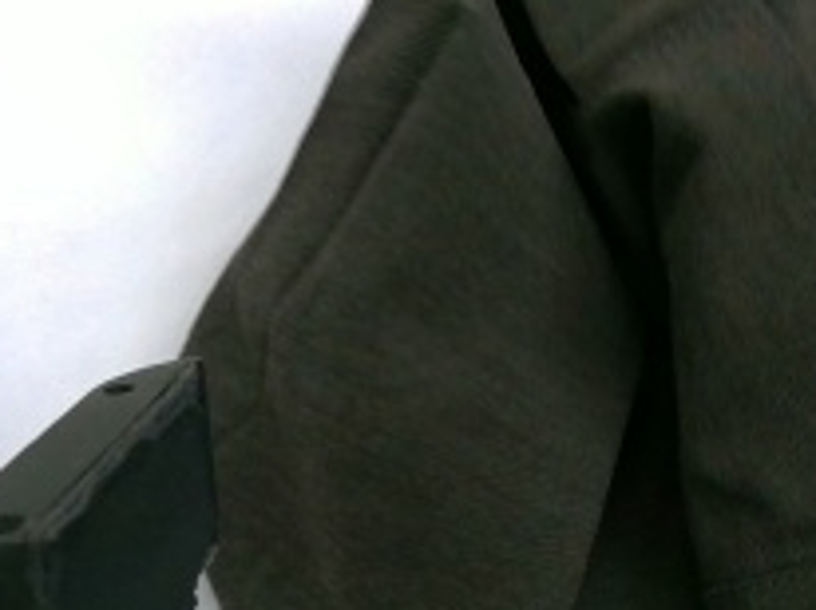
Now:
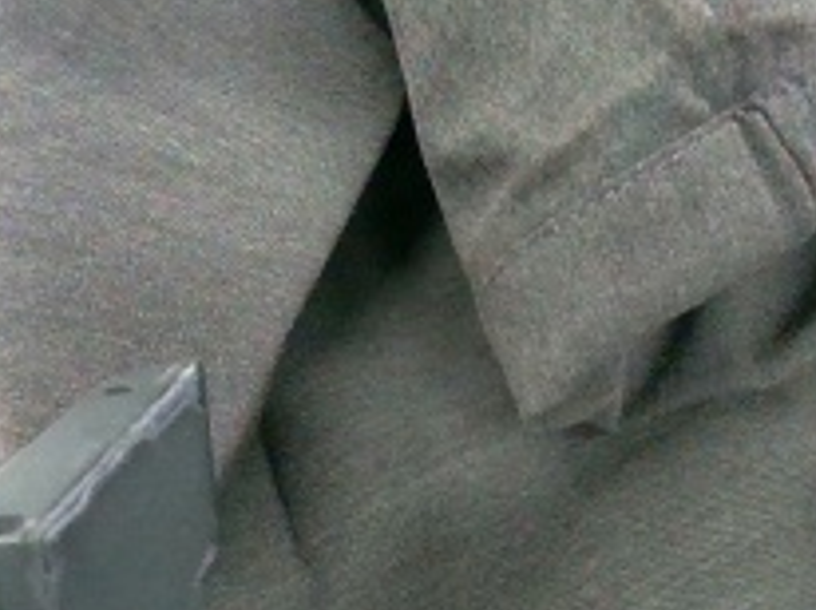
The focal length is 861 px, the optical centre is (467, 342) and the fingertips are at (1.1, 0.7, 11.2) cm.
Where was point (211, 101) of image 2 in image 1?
[516, 359]
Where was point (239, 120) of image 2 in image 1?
[535, 378]
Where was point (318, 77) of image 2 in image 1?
[590, 337]
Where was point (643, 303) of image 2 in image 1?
out of view
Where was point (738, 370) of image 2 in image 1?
out of view
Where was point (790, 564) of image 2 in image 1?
out of view
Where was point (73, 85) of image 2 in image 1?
[425, 343]
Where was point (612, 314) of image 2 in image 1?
out of view
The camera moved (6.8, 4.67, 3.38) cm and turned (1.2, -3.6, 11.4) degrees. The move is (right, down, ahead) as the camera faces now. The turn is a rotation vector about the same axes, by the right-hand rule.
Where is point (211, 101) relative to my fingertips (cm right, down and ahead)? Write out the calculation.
Same point in image 1: (516, 359)
Lens distortion: small
Corrected for the turn = (516, 359) rotated by (-1.2, 3.6, -11.4) degrees = (574, 362)
Disparity in x = 574 - 211 = 363 px
Pixels from centre = 574 - 467 = 107 px
Depth = (focal length × move right - pixels from centre × move ahead) / disparity = (861 × 6.8 - 107 × 3.38) / 363 = (5854.8 - 361.66) / 363 = 5493.14 / 363 = 15.1 cm
Right of the camera = (x - centre x) × depth / focal length = (211 - 467) × 15.1 / 861 = -4.5 cm
Down from the camera = (y - centre y) × depth / focal length = (101 - 342) × 15.1 / 861 = -4.2 cm
From the fingertips = (right, down, depth) - fingertips = (-4.5, -4.2, 15.1) - (1.1, 0.7, 11.2) = (-5.6, -4.9, 3.9) cm
Between the fingers? no
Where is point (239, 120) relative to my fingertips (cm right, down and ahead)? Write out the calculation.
Same point in image 1: (535, 378)
Lens distortion: small
Corrected for the turn = (535, 378) rotated by (-1.2, 3.6, -11.4) degrees = (597, 377)
Disparity in x = 597 - 239 = 358 px
Pixels from centre = 597 - 467 = 130 px
Depth = (focal length × move right - pixels from centre × move ahead) / disparity = (861 × 6.8 - 130 × 3.38) / 358 = (5854.8 - 439.4) / 358 = 5415.4 / 358 = 15.1 cm
Right of the camera = (x - centre x) × depth / focal length = (239 - 467) × 15.1 / 861 = -4.0 cm
Down from the camera = (y - centre y) × depth / focal length = (120 - 342) × 15.1 / 861 = -3.9 cm
From the fingertips = (right, down, depth) - fingertips = (-4.0, -3.9, 15.1) - (1.1, 0.7, 11.2) = (-5.1, -4.6, 3.9) cm
Between the fingers? no
